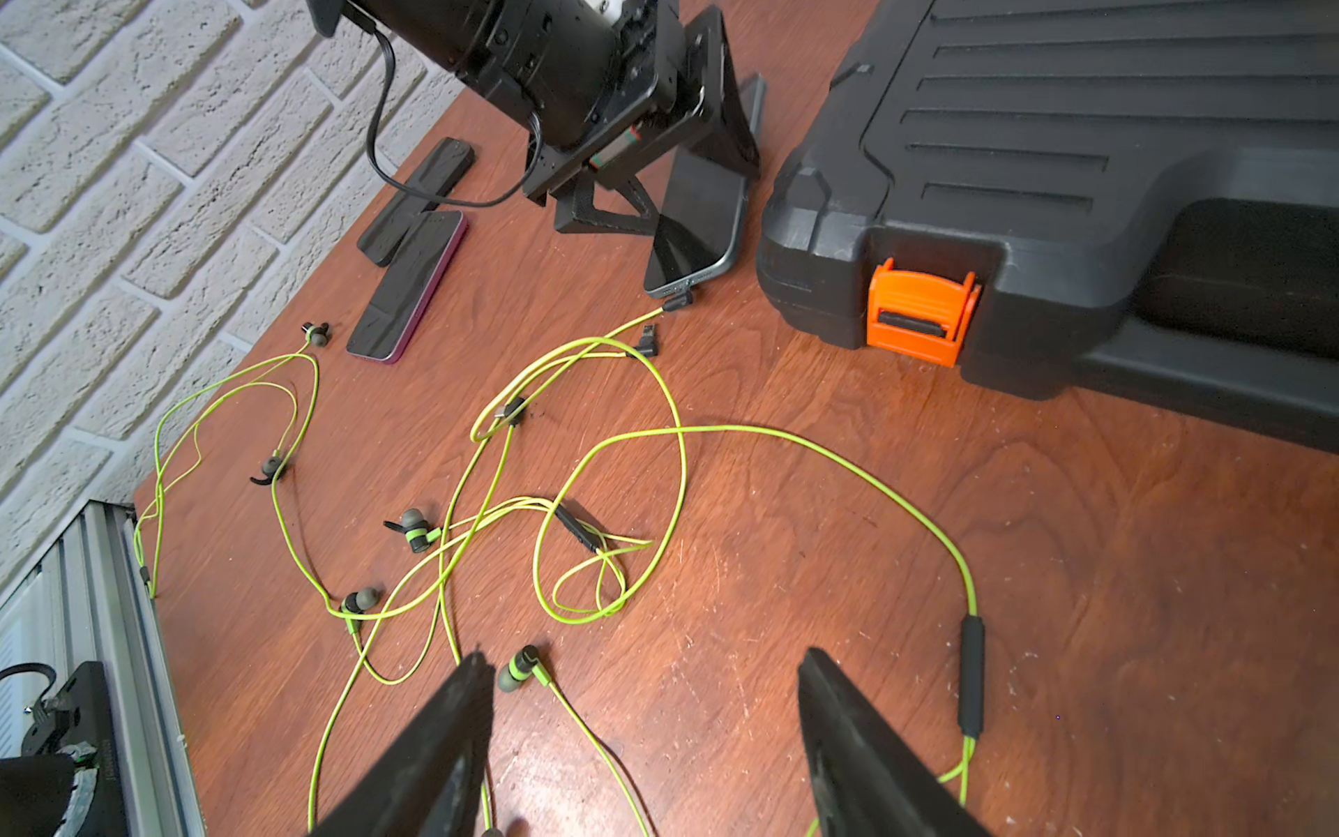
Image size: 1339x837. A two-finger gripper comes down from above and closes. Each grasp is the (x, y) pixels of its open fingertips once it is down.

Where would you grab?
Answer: [[398, 557], [437, 500]]

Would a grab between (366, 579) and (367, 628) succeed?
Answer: Yes

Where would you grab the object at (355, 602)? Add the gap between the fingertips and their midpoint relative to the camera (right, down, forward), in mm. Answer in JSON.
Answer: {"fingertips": [[354, 644], [365, 570]], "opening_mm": 41, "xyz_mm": [-176, 112, 288]}

